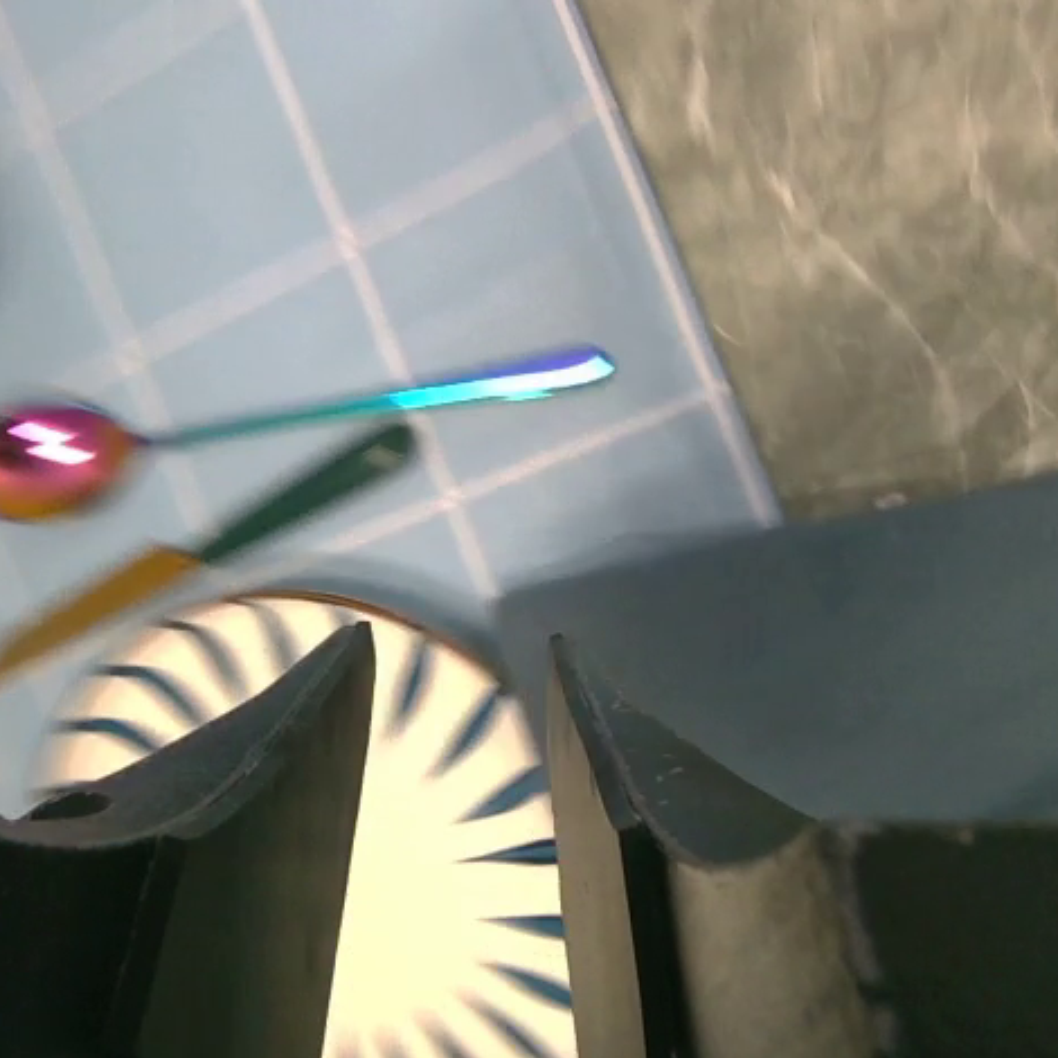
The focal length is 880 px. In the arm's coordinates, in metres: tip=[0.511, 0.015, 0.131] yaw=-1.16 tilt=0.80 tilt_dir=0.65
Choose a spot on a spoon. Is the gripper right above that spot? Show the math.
Spoon: pixel (273, 413)
Spot straight below the gripper: (571, 566)
Gap right in the image: about -0.094 m
Gap up in the image: about 0.045 m
Image right, in the arm's axes = (cos(yaw), sin(yaw)) = (cos(-1.16), sin(-1.16)) = (0.399, -0.917)
Image up, in the arm's axes = (-sin(yaw), cos(yaw)) = (0.917, 0.399)
Move = gap right * image right + gap up * image up = -0.094 * (0.399, -0.917) + 0.045 * (0.917, 0.399) = (0.004, 0.104) m
New position = tip + move = (0.511, 0.015) + (0.004, 0.104) = (0.515, 0.119) m
Distance to move = sqrt(0.004^2 + 0.104^2) = 0.104 m
Lined up (within 0.02 m)? 0.104 >= 0.02, so no
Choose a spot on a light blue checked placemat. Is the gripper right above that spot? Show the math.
Light blue checked placemat: pixel (341, 226)
Spot straight below the gripper: (571, 566)
Gap right in the image: about -0.069 m
Gap up in the image: about 0.100 m
Image right, in the arm's axes = (cos(yaw), sin(yaw)) = (cos(-1.16), sin(-1.16)) = (0.399, -0.917)
Image up, in the arm's axes = (-sin(yaw), cos(yaw)) = (0.917, 0.399)
Move = gap right * image right + gap up * image up = -0.069 * (0.399, -0.917) + 0.100 * (0.917, 0.399) = (0.064, 0.103) m
New position = tip + move = (0.511, 0.015) + (0.064, 0.103) = (0.575, 0.118) m
Distance to move = sqrt(0.064^2 + 0.103^2) = 0.121 m
Lined up (within 0.02 m)? 0.121 >= 0.02, so no
